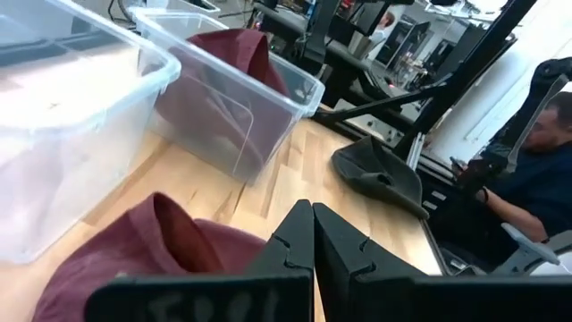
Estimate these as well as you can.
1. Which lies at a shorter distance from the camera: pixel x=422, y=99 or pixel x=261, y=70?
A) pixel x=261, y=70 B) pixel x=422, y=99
A) pixel x=261, y=70
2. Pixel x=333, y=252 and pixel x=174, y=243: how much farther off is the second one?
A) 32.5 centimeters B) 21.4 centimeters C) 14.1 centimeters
B) 21.4 centimeters
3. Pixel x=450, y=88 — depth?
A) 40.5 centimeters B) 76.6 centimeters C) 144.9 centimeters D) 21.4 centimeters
B) 76.6 centimeters
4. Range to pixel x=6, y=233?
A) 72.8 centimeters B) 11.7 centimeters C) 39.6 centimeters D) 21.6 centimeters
D) 21.6 centimeters
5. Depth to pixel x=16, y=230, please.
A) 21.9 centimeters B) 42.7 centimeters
A) 21.9 centimeters
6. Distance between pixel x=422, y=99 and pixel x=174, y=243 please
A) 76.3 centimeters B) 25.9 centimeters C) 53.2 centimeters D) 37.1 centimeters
A) 76.3 centimeters
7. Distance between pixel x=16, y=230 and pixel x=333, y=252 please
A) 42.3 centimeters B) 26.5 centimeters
B) 26.5 centimeters
